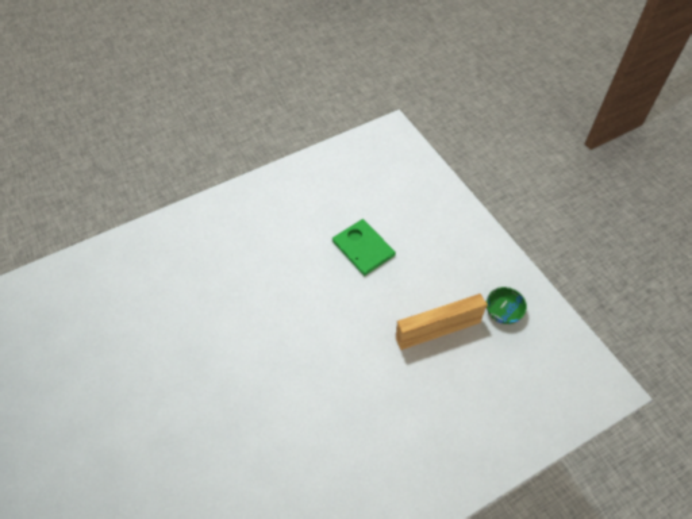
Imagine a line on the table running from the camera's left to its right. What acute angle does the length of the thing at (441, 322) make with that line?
19 degrees
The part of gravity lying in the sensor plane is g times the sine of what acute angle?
33 degrees
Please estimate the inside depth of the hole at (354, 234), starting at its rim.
1.2 centimetres
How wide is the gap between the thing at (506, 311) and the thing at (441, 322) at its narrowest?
1.3 centimetres
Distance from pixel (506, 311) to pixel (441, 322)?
13.6 centimetres
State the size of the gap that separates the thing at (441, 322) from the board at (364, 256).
12.8 centimetres
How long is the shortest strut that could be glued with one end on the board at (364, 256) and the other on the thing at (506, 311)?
17.6 centimetres
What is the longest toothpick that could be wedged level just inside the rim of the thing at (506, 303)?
6.1 centimetres
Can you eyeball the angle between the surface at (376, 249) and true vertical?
90 degrees
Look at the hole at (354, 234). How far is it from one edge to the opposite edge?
2.7 centimetres
